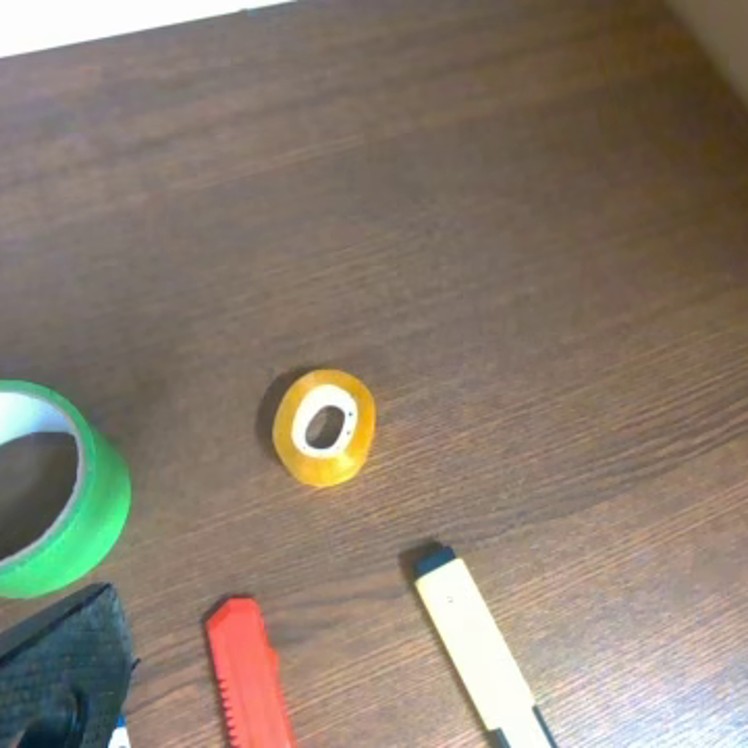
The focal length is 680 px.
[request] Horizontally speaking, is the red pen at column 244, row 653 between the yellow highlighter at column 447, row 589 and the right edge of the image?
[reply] No
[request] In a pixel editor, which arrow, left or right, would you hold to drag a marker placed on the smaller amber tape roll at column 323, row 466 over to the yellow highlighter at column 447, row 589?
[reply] Right
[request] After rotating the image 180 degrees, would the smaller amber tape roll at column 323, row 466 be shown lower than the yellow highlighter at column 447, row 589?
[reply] Yes
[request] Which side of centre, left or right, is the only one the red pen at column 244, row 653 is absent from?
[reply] Right
